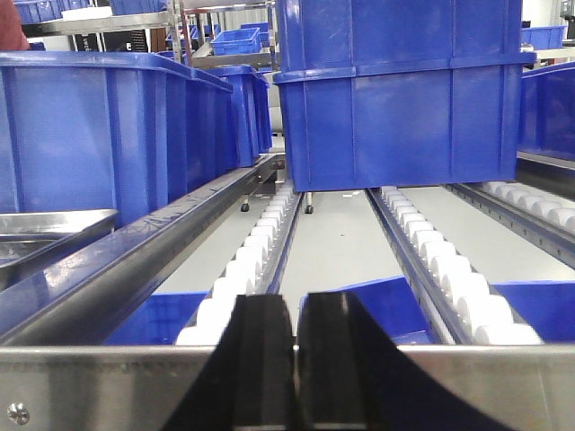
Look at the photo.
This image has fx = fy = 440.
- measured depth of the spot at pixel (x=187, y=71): 589 mm
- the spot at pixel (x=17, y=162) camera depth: 450 mm
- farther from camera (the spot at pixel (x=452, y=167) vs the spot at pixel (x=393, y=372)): The spot at pixel (x=452, y=167)
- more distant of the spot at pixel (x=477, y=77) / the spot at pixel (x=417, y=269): The spot at pixel (x=477, y=77)
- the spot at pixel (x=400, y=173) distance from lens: 654 mm
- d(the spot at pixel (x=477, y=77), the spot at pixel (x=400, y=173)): 164 mm
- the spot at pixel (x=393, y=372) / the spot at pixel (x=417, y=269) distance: 306 mm
